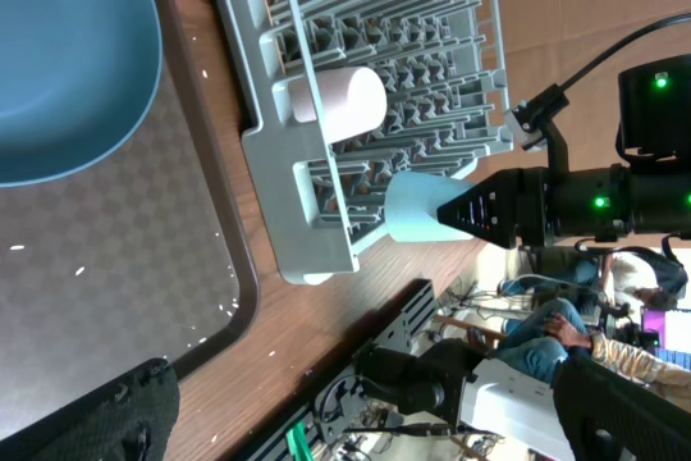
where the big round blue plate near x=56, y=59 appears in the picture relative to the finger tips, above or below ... above
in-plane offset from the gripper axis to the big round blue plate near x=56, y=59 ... 8.1in to the left; 2.1in up
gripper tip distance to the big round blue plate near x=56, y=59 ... 12.3in
